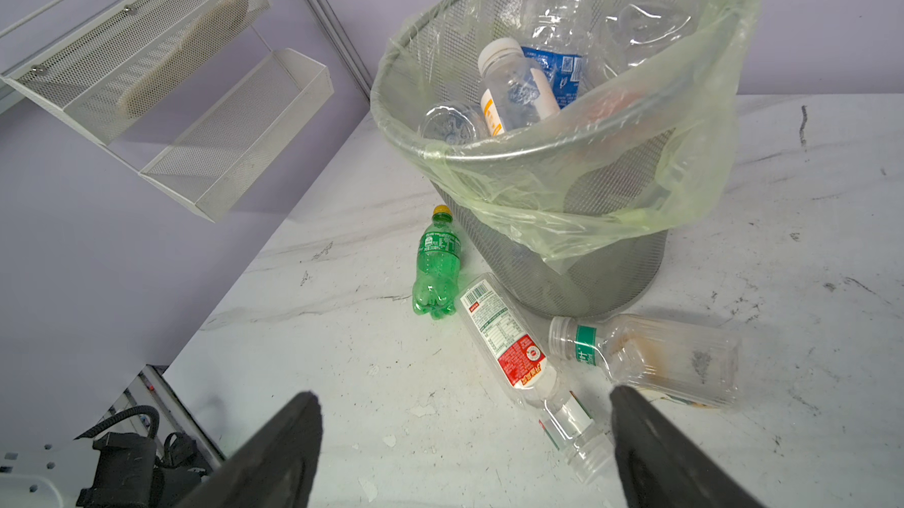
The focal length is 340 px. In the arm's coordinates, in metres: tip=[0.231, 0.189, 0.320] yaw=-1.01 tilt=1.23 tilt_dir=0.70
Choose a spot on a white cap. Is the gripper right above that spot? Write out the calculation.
White cap: at (502, 46)
Where the gripper would land: (586, 497)
Error right in the image: about 0.028 m, after correcting for the viewing angle (in raw pixels, the point is left of the landing spot)
Error up in the image: about 0.265 m
Image right, in the arm's axes = (cos(yaw), sin(yaw)) = (cos(-1.01), sin(-1.01)) = (0.532, -0.847)
Image up, in the arm's axes = (-sin(yaw), cos(yaw)) = (0.847, 0.532)
Move = error right * image right + error up * image up = 0.028 * (0.532, -0.847) + 0.265 * (0.847, 0.532) = (0.239, 0.117) m
Target = tip + move = (0.231, 0.189) + (0.239, 0.117) = (0.470, 0.306) m
Length of the move = sqrt(0.239^2 + 0.117^2) = 0.266 m
Lined up (within 0.02 m)? 0.266 >= 0.02, so no
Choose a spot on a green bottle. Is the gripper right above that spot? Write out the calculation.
Green bottle: at (438, 257)
Where the gripper would land: (586, 497)
Error right in the image: about -0.126 m
Error up in the image: about 0.239 m
Image right, in the arm's axes = (cos(yaw), sin(yaw)) = (cos(-1.01), sin(-1.01)) = (0.532, -0.847)
Image up, in the arm's axes = (-sin(yaw), cos(yaw)) = (0.847, 0.532)
Move = error right * image right + error up * image up = -0.126 * (0.532, -0.847) + 0.239 * (0.847, 0.532) = (0.135, 0.234) m
Target = tip + move = (0.231, 0.189) + (0.135, 0.234) = (0.366, 0.423) m
Length of the move = sqrt(0.135^2 + 0.234^2) = 0.270 m
Lined up (within 0.02 m)? 0.270 >= 0.02, so no
